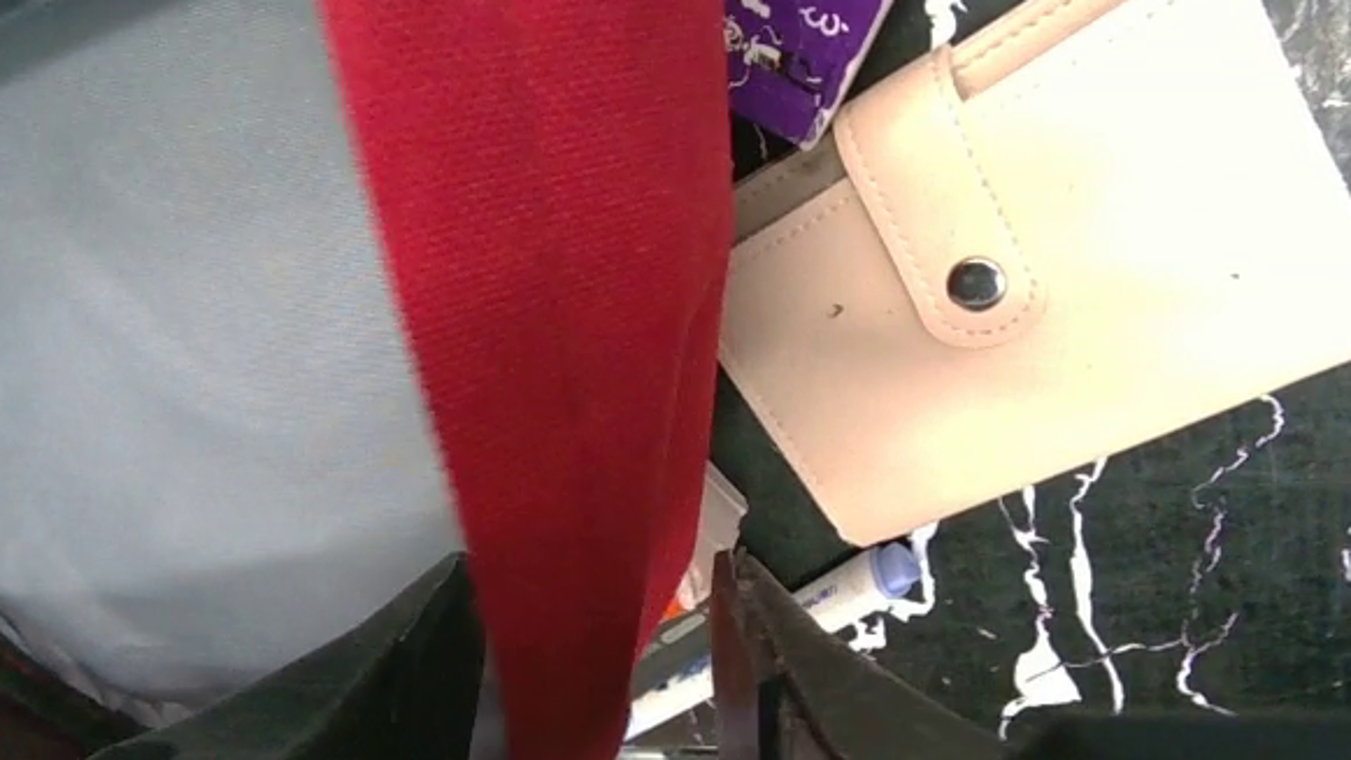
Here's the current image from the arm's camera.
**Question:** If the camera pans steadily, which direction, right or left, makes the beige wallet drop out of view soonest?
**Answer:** left

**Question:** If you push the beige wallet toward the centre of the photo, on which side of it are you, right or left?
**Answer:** right

